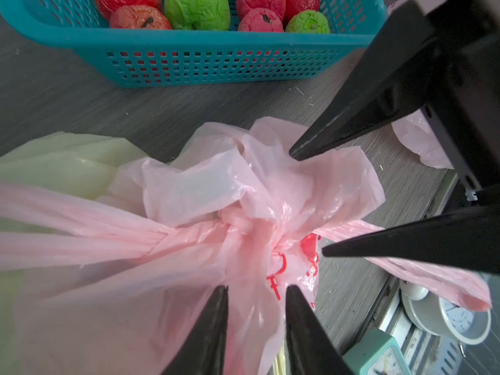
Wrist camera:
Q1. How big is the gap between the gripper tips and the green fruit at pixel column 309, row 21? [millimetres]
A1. 306 mm

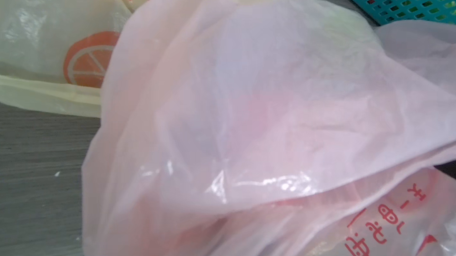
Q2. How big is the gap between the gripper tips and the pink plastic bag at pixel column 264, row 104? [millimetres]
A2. 57 mm

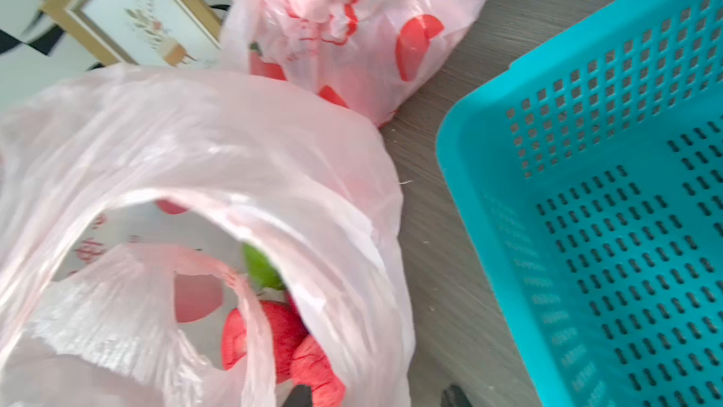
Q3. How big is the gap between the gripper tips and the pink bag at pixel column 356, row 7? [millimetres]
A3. 260 mm

